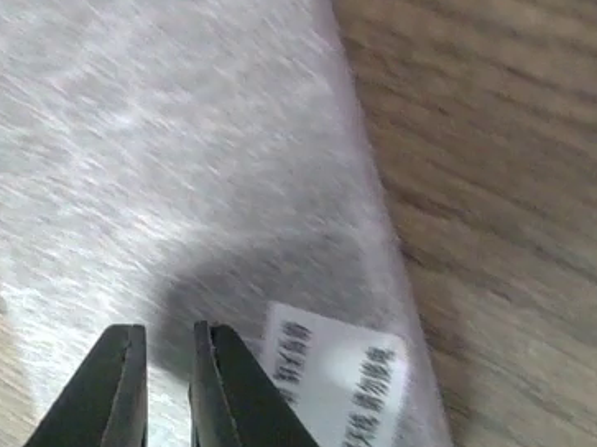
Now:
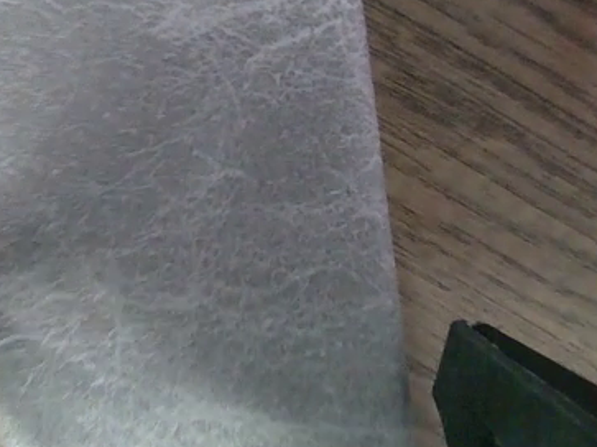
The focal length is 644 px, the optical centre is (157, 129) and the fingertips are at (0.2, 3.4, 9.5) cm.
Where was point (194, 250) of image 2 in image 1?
[129, 63]
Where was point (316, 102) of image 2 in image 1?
out of view
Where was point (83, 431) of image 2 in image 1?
[56, 264]
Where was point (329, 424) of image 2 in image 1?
[283, 227]
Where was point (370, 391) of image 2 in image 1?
[320, 186]
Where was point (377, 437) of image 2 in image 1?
[333, 236]
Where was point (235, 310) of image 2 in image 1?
[176, 119]
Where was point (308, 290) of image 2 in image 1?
[241, 85]
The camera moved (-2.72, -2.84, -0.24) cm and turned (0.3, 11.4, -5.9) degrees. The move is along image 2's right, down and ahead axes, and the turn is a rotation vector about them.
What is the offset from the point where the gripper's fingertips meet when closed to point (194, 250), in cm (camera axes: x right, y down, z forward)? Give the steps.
Match in image 1: (129, 63)
Lens distortion: small
Without the rotation = (129, 63) rotated by (-0.3, -11.4, 5.9) degrees = (5, 55)
Parallax in y = 55 - 250 = -195 px
Pixels from centre = 55 - 129 = -74 px
Depth = (focal length * move down - pixels from centre * move ahead) / parallax = (644 * (-2.84) - (-74) * (-0.24)) / (-195) = (-1828.96 - 17.76) / (-195) = -1846.72 / (-195) = 9.5 cm
Right of the camera = (x - centre x) * depth / focal length = (194 - 157) * 9.5 / 644 = 0.5 cm
Down from the camera = (y - centre y) * depth / focal length = (250 - 129) * 9.5 / 644 = 1.8 cm
Offset = (right, down, depth) - fingertips = (0.5, 1.8, 9.5) - (0.2, 3.4, 9.5) = (0.3, -1.6, 0.0) cm
If I closed now, would that point be between the fingertips? maybe
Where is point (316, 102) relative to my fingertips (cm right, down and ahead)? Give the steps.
Match in image 1: out of view, so can't triangulate
Depth by eye ≈ 8.8 cm
Right of the camera = (x - centre x) * depth / focal length = (316 - 157) * 8.8 / 644 = 2.2 cm
Down from the camera = (y - centre y) * depth / focal length = (102 - 129) * 8.8 / 644 = -0.4 cm
Offset = (right, down, depth) - fingertips = (2.2, -0.4, 8.8) - (0.2, 3.4, 9.5) = (2.0, -3.8, -0.7) cm
If I closed now, would that point be between the fingertips? no
